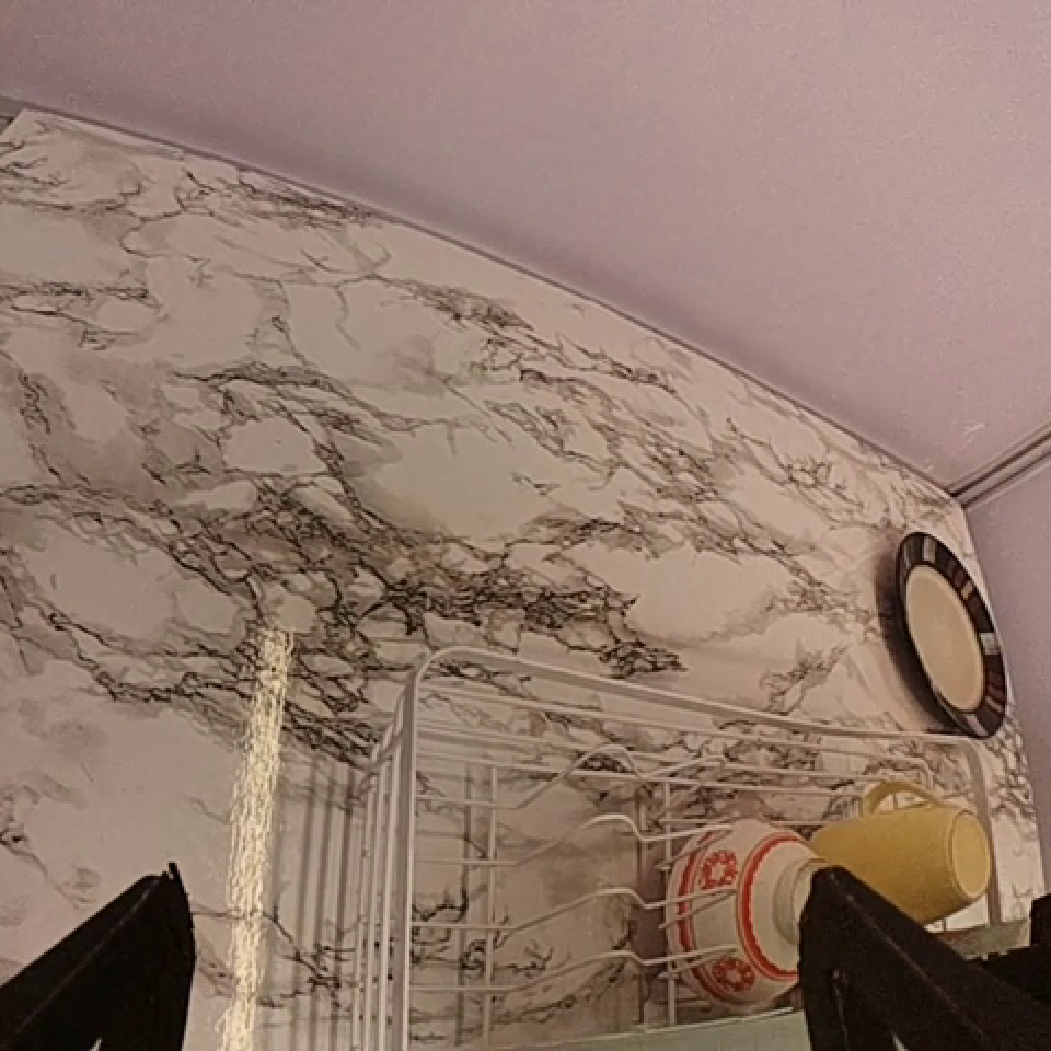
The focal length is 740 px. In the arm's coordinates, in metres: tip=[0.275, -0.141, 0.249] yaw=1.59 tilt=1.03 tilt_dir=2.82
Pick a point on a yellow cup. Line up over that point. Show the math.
Yellow cup: pixel (914, 852)
Where the gripper would land: (227, 911)
Error right in the image ≈ 0.339 m
Error up in the image ≈ 0.012 m
Image right, in the arm's axes = (cos(yaw), sin(yaw)) = (cos(1.59), sin(1.59)) = (-0.019, 1.000)
Image up, in the arm's axes = (-sin(yaw), cos(yaw)) = (-1.000, -0.019)
Move = error right · image right + error up · image up = 0.339 · (-0.019, 1.000) + 0.012 · (-1.000, -0.019) = (-0.018, 0.339) m
New position = tip + move = (0.275, -0.141) + (-0.018, 0.339) = (0.257, 0.198) m
Distance to move = √((-0.018)² + 0.339²) = 0.339 m
Lined up before moving (within 0.02 m)? 0.339 ≥ 0.02, so no
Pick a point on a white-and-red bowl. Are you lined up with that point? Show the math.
White-and-red bowl: pixel (734, 911)
Where the gripper would land: (227, 911)
Error right in the image ≈ 0.232 m
Error up in the image ≈ -0.003 m
Image right, in the arm's axes = (cos(yaw), sin(yaw)) = (cos(1.59), sin(1.59)) = (-0.019, 1.000)
Image up, in the arm's axes = (-sin(yaw), cos(yaw)) = (-1.000, -0.019)
Move = error right · image right + error up · image up = 0.232 · (-0.019, 1.000) + (-0.003) · (-1.000, -0.019) = (-0.001, 0.232) m
New position = tip + move = (0.275, -0.141) + (-0.001, 0.232) = (0.274, 0.091) m
Distance to move = √((-0.001)² + 0.232²) = 0.232 m
Lined up (within 0.02 m)? 0.232 ≥ 0.02, so no
